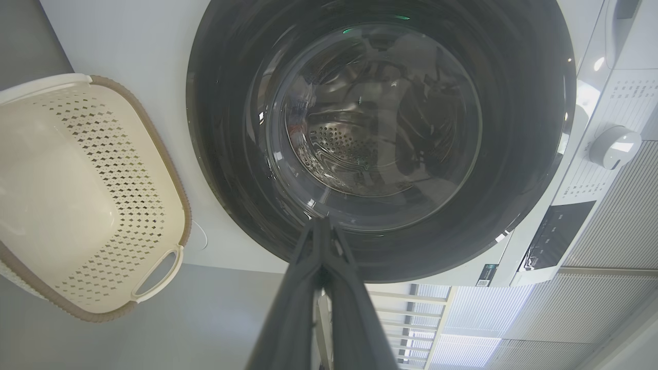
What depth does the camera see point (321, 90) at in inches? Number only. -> 13.3
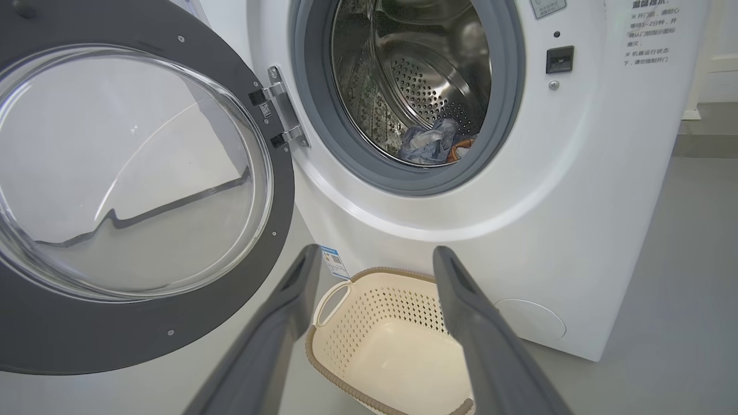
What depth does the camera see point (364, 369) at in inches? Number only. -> 20.7
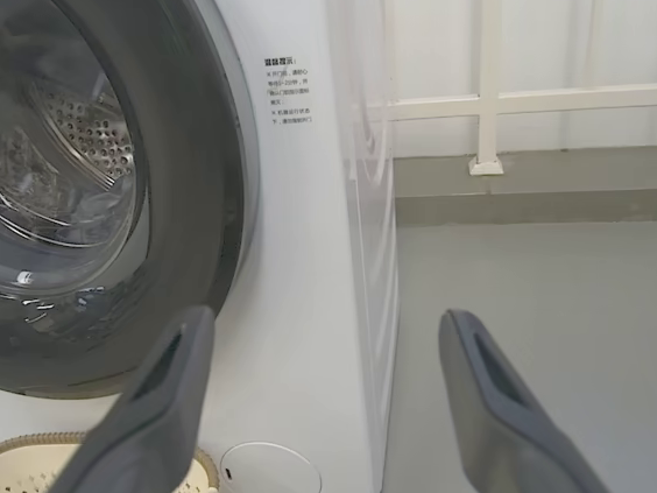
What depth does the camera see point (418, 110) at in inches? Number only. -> 47.9
